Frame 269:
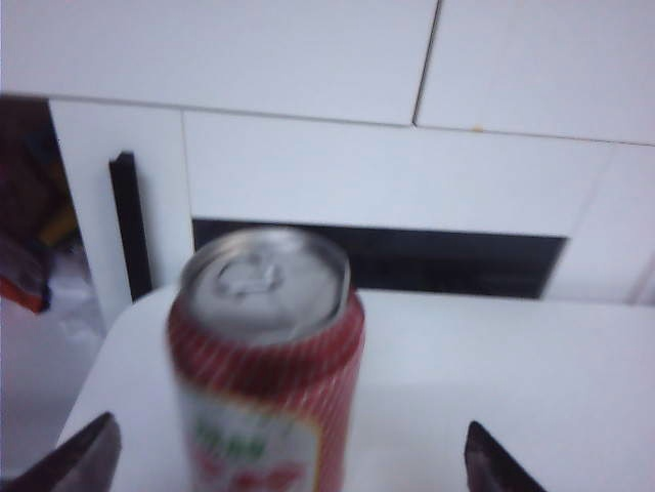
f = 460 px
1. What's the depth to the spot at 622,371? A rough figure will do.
About 0.30 m from the camera.
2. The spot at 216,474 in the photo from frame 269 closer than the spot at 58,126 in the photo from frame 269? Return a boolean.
True
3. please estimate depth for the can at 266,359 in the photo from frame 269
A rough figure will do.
It's 0.13 m away.
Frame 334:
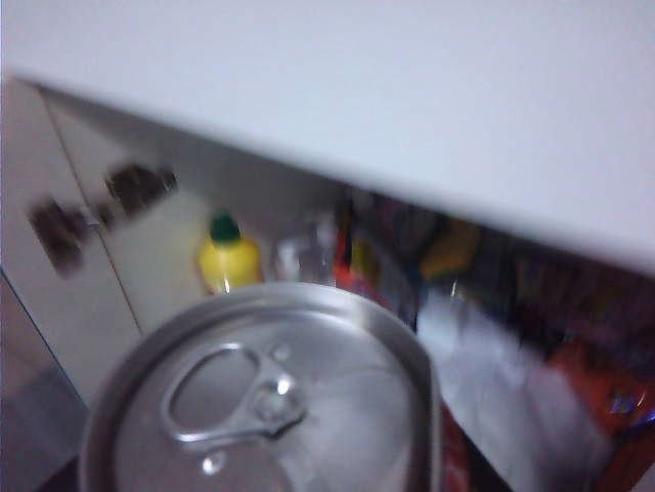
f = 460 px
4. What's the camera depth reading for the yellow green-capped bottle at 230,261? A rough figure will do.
Looks like 0.48 m.
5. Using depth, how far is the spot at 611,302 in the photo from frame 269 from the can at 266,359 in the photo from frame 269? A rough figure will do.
Somewhere around 0.36 m.
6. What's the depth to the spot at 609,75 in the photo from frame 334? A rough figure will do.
About 0.12 m.
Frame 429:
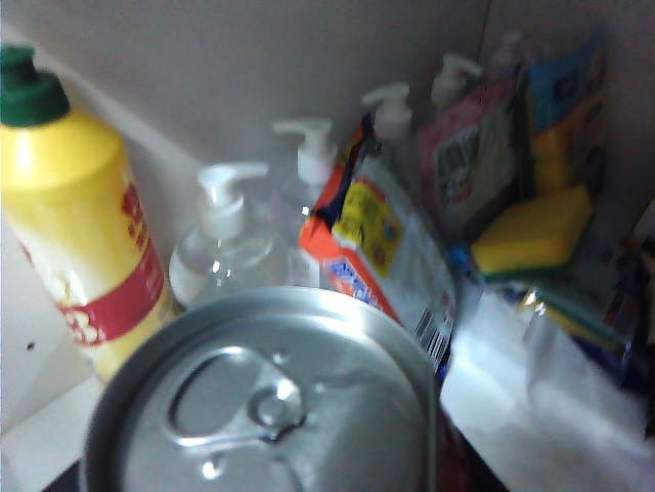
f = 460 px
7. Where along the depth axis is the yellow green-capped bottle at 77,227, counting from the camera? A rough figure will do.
Maybe 0.22 m.
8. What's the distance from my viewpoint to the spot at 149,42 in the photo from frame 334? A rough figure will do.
0.19 m, roughly.
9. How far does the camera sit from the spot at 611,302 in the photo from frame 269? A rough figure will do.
Approximately 0.39 m.
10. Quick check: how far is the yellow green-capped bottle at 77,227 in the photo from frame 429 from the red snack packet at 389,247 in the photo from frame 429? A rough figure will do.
Approximately 0.19 m.
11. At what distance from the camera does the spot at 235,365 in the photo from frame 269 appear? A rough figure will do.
Looks like 0.13 m.
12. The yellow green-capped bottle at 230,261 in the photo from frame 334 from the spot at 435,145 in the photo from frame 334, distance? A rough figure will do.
Straight line: 0.36 m.
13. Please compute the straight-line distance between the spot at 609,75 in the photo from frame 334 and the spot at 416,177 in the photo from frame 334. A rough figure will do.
My estimate is 0.06 m.
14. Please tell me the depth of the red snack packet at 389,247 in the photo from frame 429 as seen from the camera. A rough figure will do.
I'd estimate 0.33 m.
